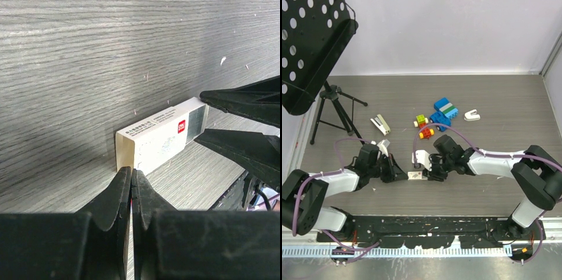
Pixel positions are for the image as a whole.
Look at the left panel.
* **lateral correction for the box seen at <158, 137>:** right
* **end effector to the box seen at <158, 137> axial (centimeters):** 1.8
